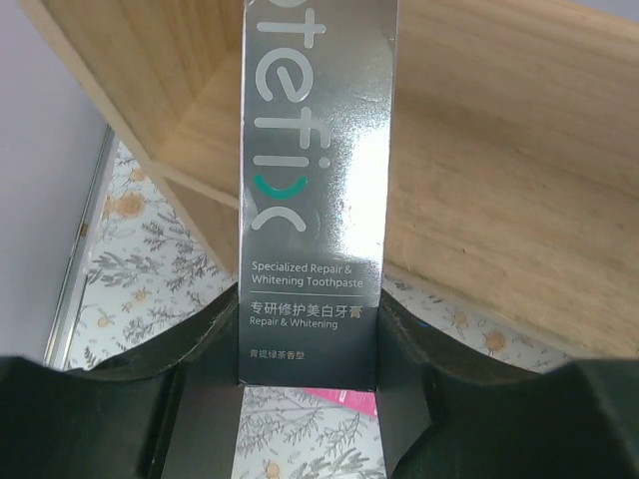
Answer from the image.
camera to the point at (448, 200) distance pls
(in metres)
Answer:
0.184 meters
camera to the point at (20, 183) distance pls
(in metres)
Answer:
0.357 meters
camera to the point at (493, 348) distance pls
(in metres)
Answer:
0.368 meters
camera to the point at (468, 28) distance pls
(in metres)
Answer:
0.221 meters
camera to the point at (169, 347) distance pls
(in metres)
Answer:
0.083 meters
